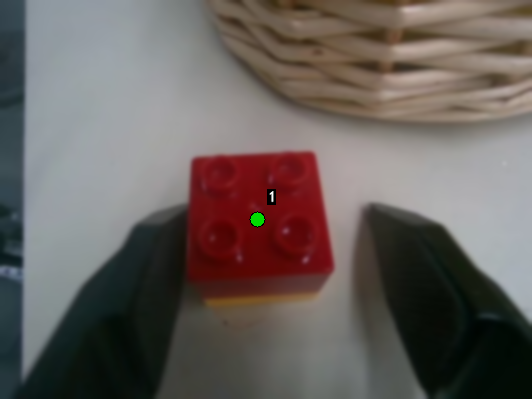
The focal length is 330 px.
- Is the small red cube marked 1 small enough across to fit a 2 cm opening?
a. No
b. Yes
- a.
